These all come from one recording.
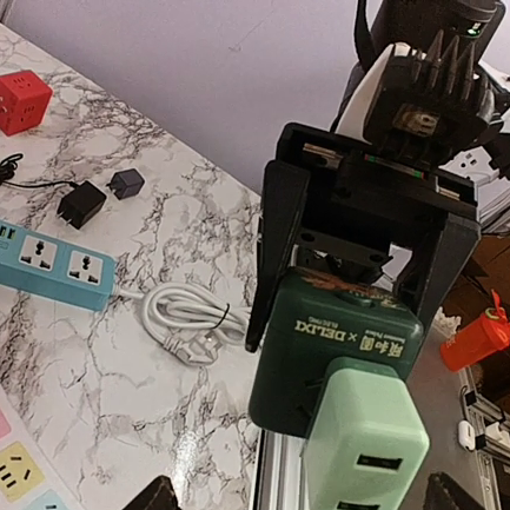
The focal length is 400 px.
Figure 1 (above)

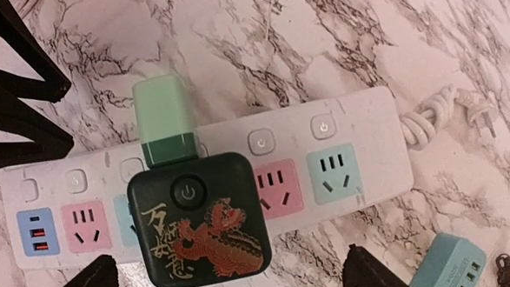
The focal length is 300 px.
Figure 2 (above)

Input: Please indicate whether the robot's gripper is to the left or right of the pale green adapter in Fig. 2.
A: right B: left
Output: A
